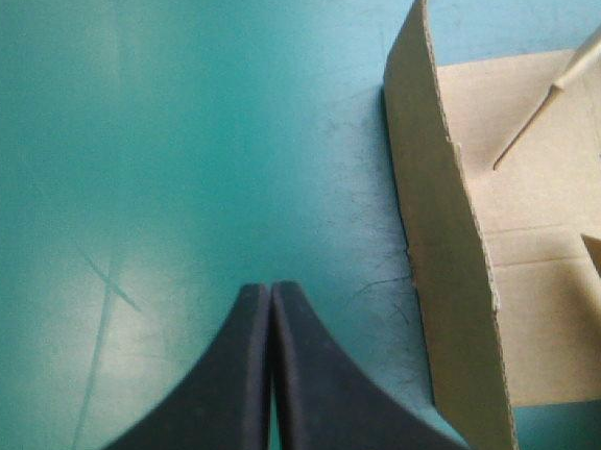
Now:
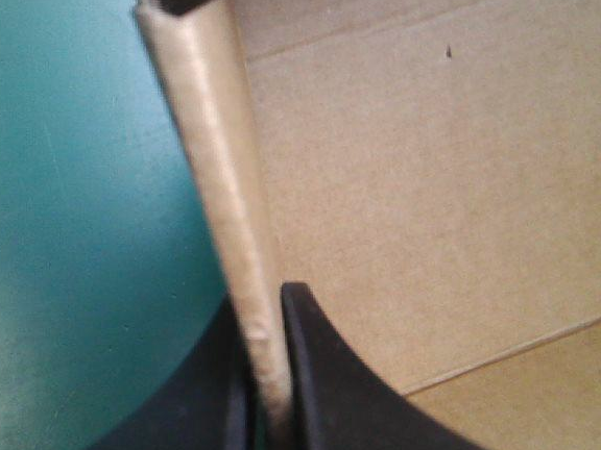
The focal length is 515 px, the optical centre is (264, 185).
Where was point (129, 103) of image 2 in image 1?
[494, 21]
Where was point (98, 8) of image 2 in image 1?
out of view
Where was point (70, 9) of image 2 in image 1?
out of view
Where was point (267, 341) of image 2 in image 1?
moved
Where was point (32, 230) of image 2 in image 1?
[375, 132]
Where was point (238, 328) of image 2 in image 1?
on the gripper
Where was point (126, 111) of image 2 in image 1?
[489, 30]
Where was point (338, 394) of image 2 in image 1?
on the gripper
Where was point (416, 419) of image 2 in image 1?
on the gripper
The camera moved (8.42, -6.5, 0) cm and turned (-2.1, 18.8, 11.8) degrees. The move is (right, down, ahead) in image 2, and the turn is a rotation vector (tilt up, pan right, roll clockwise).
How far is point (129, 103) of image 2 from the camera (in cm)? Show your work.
Match in image 1: (494, 21)
Lens distortion: small
Corrected for the turn = (494, 21) rotated by (2.1, -18.8, -11.8) degrees = (277, -11)
Disparity in x = 277 − 129 = 148 px
Pixels from centre = 277 − 264 = 13 px
Depth = (focal length × move right − pixels from centre × move ahead) ÷ disparity = (515 × 8.42 − 13 × 0) ÷ 148 = (4336.3 − 0) ÷ 148 = 4336.3 ÷ 148 = 29.3 cm
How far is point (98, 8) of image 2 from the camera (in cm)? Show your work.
Match in image 1: out of view, so can't triangulate
Depth ≈ 30.3 cm
